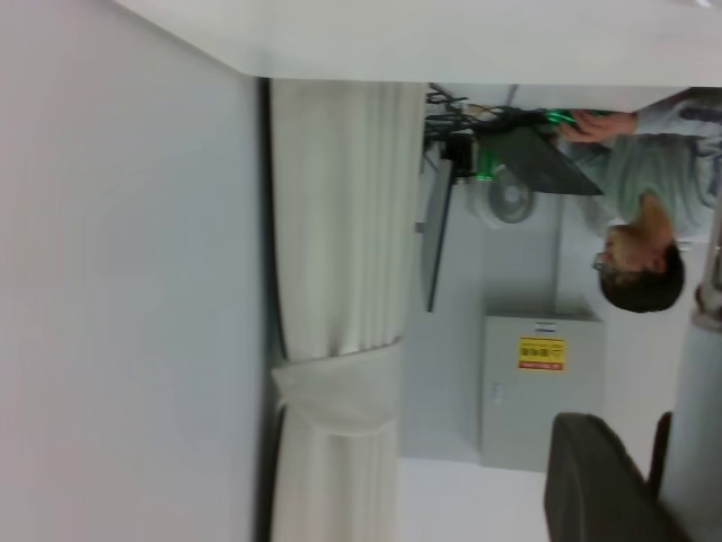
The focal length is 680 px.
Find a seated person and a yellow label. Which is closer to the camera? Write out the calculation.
Seated person: pixel (649, 225), depth ≈ 213.0 cm
Yellow label: pixel (542, 353), depth ≈ 353.2 cm
Depths: 213.0 < 353.2
Closer: seated person
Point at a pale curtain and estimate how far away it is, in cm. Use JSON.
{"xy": [340, 294], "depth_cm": 83.7}
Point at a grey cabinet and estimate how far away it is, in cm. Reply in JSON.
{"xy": [540, 388], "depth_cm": 355.7}
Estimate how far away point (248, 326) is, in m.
0.802
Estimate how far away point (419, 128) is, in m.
0.867
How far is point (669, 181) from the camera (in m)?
2.036
